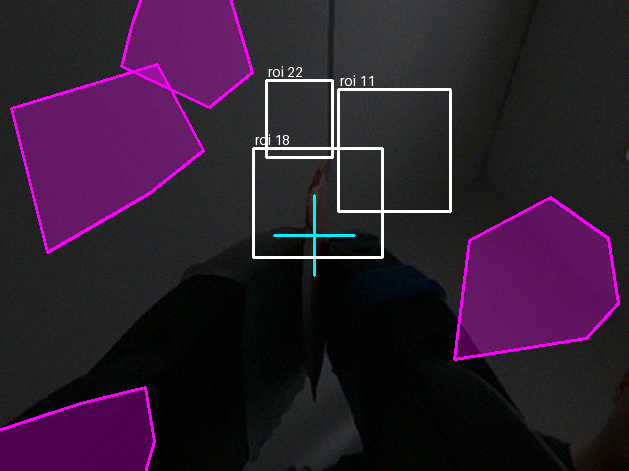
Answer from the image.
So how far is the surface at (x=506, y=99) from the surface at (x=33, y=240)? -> 153 centimetres
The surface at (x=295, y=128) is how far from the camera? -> 178 centimetres
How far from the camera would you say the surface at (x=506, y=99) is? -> 234 centimetres
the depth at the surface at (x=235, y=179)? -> 180 centimetres
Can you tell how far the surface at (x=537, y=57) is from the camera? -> 210 centimetres
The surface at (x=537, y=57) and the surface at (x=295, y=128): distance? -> 83 centimetres
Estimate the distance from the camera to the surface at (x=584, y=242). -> 243 centimetres
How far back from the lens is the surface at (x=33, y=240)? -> 155 centimetres
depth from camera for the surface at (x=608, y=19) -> 177 centimetres
